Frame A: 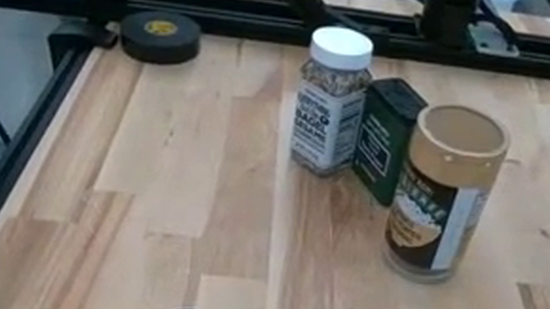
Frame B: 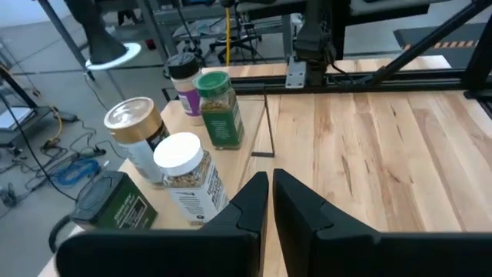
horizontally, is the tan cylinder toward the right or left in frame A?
Right
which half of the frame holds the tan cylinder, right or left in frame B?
Left
